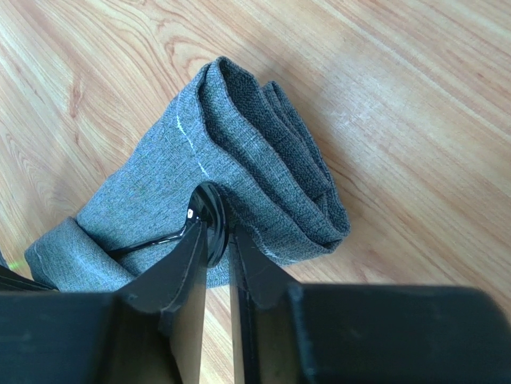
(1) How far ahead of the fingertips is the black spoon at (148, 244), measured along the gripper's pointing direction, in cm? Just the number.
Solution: 2.8
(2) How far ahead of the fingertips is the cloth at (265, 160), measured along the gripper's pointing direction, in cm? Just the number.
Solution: 1.3
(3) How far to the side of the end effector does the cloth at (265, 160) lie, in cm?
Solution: 2.0 right
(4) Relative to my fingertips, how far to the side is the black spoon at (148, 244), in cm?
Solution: 4.2 left
